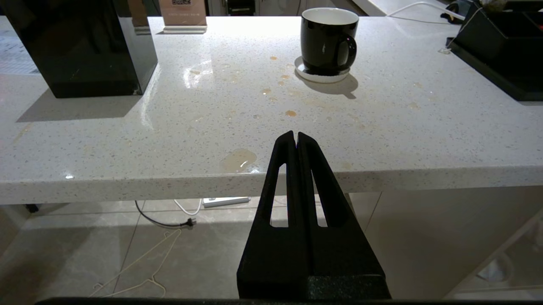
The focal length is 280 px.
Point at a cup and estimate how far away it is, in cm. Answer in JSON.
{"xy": [328, 40], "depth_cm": 43.6}
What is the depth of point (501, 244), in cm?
50.2
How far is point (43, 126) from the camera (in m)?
0.38
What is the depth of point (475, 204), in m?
0.55
